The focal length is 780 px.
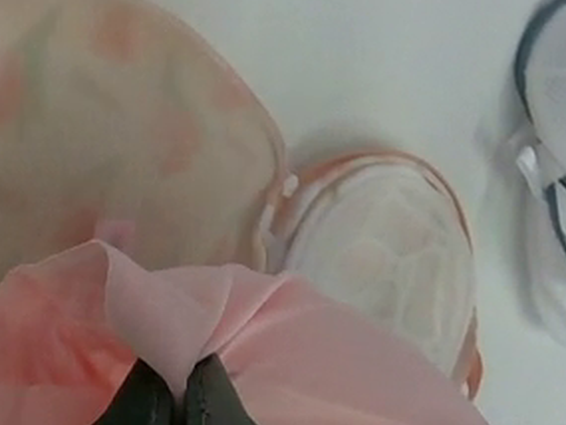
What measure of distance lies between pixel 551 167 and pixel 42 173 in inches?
12.70

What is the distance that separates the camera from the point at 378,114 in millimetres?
412

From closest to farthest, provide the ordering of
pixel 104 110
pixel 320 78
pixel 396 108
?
pixel 104 110 < pixel 320 78 < pixel 396 108

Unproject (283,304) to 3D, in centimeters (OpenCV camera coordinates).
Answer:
(0.0, 2.2, 18.5)

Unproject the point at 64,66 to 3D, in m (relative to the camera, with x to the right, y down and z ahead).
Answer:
(-0.078, -0.052, 0.273)

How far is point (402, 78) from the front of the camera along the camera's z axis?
42.2 cm

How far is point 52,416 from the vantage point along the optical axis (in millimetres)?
149

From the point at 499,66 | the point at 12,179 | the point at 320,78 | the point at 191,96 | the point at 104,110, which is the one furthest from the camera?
the point at 499,66

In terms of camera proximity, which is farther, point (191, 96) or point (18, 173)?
point (191, 96)

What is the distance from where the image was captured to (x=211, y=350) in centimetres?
15.3

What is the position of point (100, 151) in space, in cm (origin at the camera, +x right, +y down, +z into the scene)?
(-6.8, -2.3, 28.6)

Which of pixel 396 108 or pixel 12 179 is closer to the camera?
pixel 12 179

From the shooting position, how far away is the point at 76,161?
27.9cm

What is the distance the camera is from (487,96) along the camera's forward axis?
19.12 inches

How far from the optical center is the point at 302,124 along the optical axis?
37.1 cm

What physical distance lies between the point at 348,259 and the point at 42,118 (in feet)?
0.587

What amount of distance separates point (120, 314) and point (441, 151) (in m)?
0.338

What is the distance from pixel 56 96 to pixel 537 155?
31.6 centimetres

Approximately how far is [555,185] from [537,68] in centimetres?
7.2

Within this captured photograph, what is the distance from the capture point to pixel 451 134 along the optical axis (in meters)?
0.464

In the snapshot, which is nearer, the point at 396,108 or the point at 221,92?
the point at 221,92

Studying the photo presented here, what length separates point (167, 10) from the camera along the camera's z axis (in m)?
0.303

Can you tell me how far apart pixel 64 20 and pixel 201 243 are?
4.20 inches
